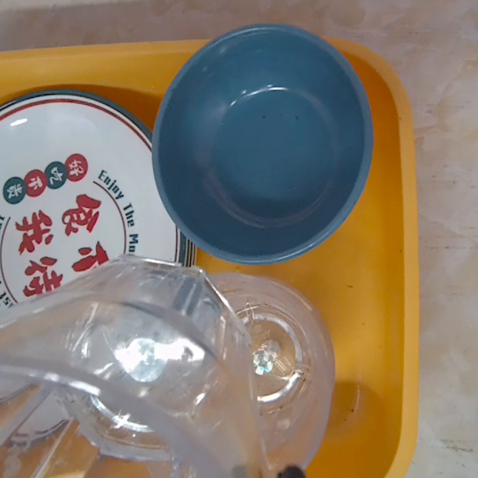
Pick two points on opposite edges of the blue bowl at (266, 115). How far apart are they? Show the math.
True span ≈ 11.5 cm
Edges: (262, 25), (262, 263)
Span in the image = 263 − 25 = 238 px
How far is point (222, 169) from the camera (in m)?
0.288
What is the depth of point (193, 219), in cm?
26.2
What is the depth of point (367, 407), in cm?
31.4
